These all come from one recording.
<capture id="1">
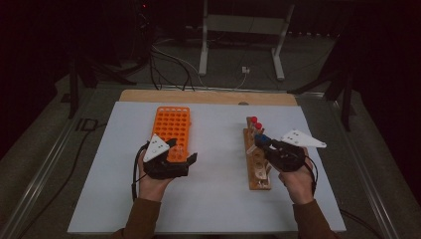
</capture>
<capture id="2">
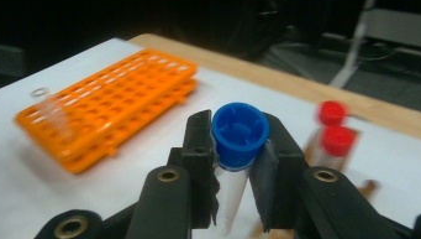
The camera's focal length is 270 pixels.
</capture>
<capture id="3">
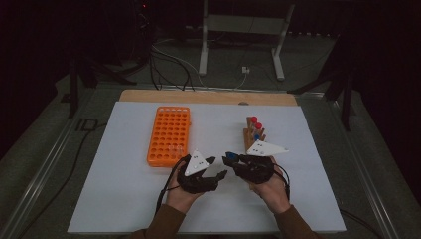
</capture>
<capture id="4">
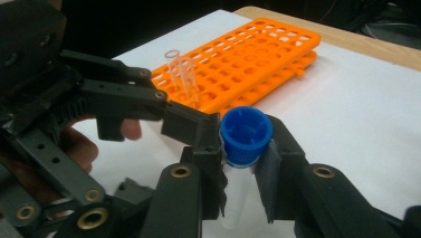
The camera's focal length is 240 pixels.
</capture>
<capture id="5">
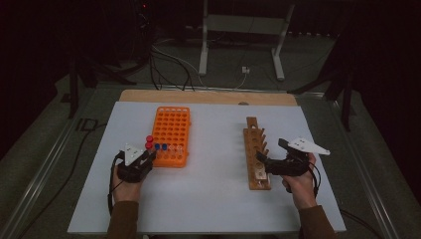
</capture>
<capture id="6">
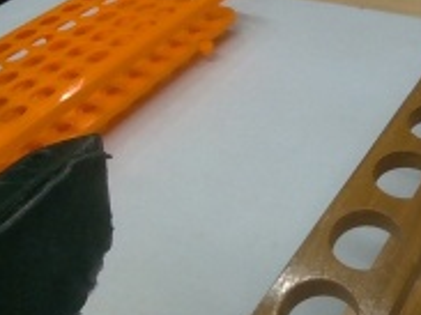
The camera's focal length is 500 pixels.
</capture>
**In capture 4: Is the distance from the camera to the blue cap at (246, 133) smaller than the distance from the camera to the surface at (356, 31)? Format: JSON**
{"value": true}

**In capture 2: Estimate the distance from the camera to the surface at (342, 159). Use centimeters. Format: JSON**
{"value_cm": 18}

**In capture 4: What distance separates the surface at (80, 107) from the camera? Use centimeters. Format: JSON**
{"value_cm": 14}

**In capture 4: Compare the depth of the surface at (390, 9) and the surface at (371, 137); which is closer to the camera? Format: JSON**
{"value": "surface at (371, 137)"}

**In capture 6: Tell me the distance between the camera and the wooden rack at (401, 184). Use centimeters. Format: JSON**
{"value_cm": 27}

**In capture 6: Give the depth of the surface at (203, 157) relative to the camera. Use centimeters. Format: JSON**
{"value_cm": 33}

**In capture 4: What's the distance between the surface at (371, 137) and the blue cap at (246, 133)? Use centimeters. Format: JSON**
{"value_cm": 25}

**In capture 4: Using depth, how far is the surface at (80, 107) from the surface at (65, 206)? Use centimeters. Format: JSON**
{"value_cm": 7}

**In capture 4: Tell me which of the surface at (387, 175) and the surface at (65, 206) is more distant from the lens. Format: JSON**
{"value": "surface at (387, 175)"}

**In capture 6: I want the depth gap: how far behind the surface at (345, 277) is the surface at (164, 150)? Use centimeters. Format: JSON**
{"value_cm": 20}

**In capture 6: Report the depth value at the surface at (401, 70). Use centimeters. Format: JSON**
{"value_cm": 34}

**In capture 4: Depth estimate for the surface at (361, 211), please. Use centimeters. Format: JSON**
{"value_cm": 5}

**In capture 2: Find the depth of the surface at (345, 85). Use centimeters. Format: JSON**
{"value_cm": 155}

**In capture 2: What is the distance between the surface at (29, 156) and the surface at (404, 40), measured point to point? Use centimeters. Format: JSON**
{"value_cm": 171}

